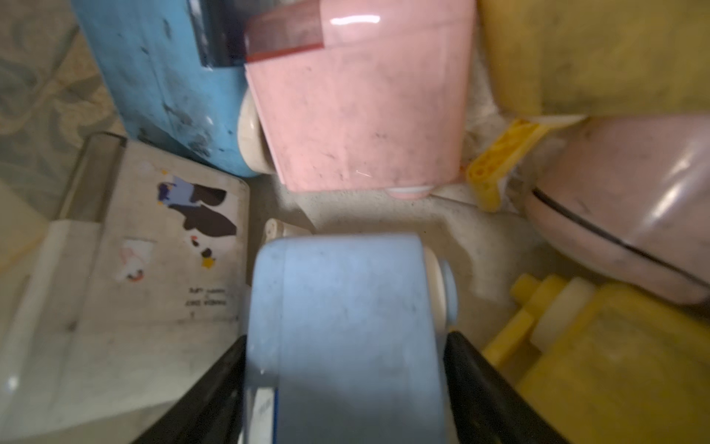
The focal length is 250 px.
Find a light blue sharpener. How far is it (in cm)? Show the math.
Pixel: (346, 308)
Edge pixels: (247, 339), (446, 339)
Size in the image = 446 − 247 = 199 px
True size ≈ 6.3 cm
Distance from the camera = focal length × true size ÷ size in the image = 250 × 6.3 ÷ 199 = 7.9 cm
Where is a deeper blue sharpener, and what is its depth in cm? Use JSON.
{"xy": [165, 84], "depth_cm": 9.6}
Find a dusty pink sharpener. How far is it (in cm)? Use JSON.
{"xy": [622, 208], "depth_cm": 8.2}
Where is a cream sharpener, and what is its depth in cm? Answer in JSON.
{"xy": [154, 250], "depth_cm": 8.9}
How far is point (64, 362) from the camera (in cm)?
6.8
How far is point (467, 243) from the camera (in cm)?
13.4
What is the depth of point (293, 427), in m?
0.069
